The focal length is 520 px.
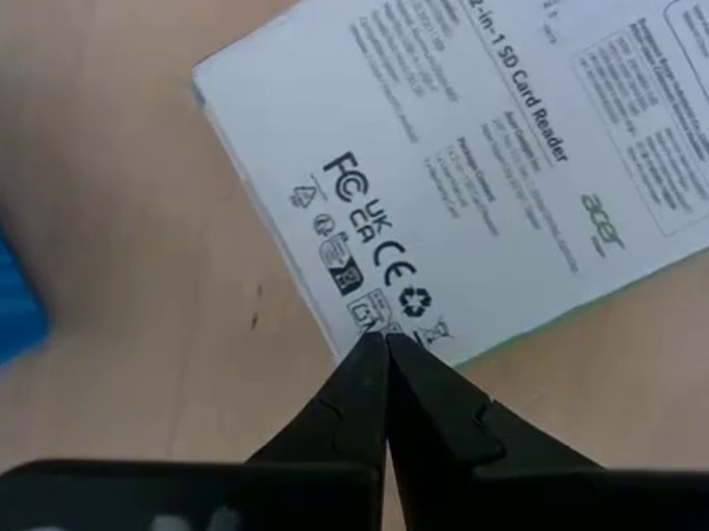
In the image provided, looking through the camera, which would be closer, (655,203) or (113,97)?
(655,203)

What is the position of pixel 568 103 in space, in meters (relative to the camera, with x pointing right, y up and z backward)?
(0.041, 0.032, -0.103)

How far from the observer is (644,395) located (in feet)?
0.392

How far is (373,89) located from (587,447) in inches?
3.68

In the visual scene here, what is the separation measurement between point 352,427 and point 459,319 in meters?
0.047

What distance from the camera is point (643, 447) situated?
0.394 ft

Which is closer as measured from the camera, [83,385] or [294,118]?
[294,118]

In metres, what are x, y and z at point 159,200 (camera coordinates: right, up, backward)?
(-0.048, 0.016, -0.124)

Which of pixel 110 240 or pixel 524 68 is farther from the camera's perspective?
pixel 110 240

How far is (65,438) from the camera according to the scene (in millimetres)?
128

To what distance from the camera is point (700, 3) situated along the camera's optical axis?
10.1cm

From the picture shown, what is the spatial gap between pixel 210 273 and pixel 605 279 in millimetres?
87

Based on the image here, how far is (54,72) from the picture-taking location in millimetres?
124

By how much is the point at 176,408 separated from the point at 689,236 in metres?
0.118

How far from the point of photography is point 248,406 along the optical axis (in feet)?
0.409

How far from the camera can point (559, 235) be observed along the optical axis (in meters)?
0.104

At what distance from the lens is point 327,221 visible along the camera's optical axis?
10.6 cm
